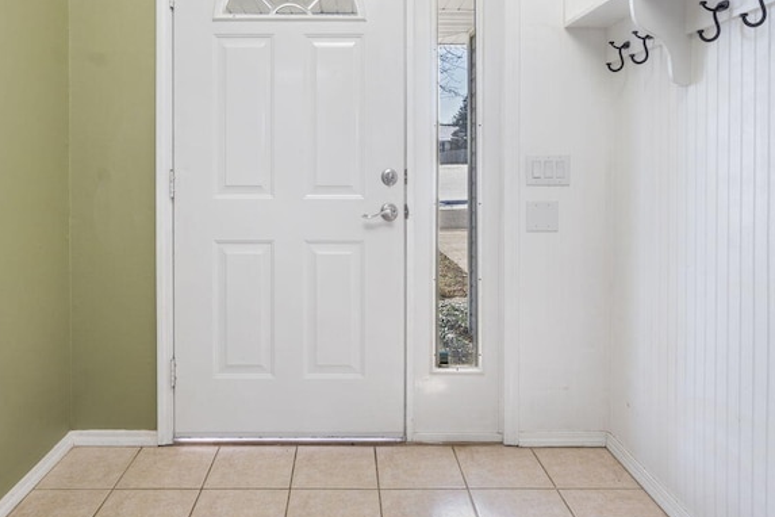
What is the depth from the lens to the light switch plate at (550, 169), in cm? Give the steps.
Edges: (525, 170), (570, 170)
True size parallel to the image plane ~ 17.9 cm
Size in pixels = 570 - 525 = 45 px
Focal length ~ 720 px
Distance = focal length * true size / size in pixels = 720 * 17.9 / 45 = 286.4 cm
